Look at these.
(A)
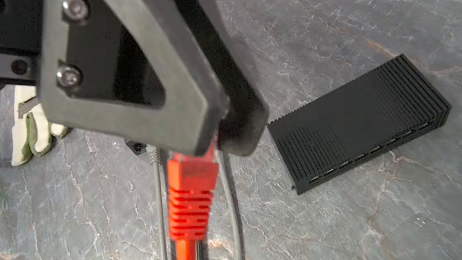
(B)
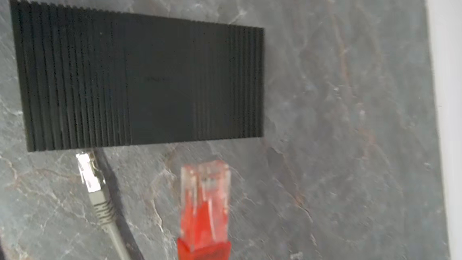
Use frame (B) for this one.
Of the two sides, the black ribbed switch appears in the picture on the left.
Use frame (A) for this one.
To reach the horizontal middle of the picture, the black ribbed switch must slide left.
